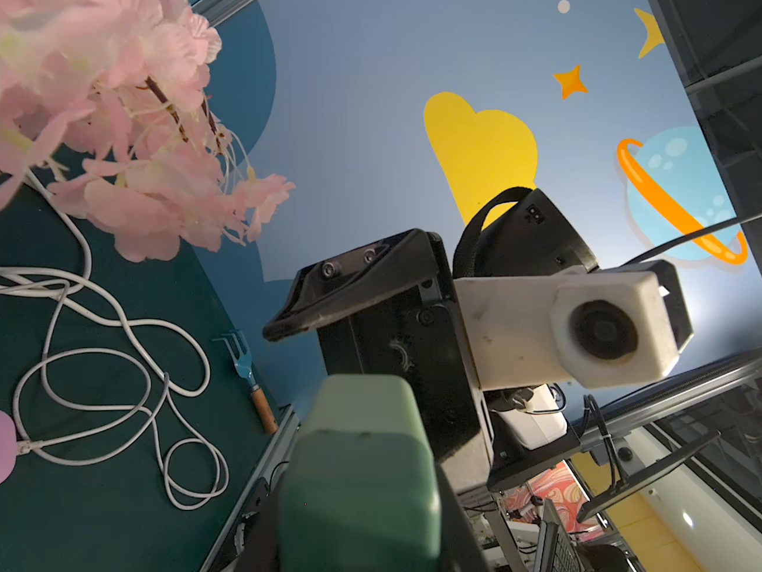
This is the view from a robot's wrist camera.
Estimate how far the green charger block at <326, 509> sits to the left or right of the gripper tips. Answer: 0.5 cm to the left
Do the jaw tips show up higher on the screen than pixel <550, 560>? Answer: yes
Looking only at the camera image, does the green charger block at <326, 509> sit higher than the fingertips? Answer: no
